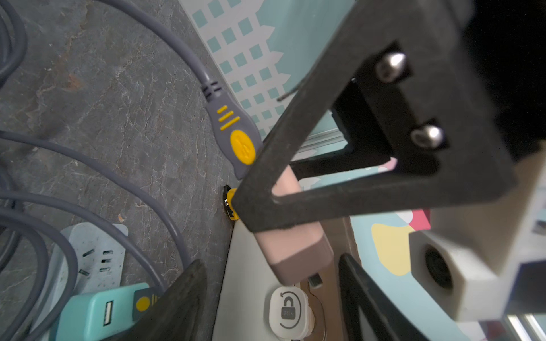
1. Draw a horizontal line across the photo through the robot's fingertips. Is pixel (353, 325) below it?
yes
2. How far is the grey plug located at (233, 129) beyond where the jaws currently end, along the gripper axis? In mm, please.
12 mm
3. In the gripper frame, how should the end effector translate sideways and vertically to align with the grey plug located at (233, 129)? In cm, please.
1.5 cm to the left / 6.5 cm up
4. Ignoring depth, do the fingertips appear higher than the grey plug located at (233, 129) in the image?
no
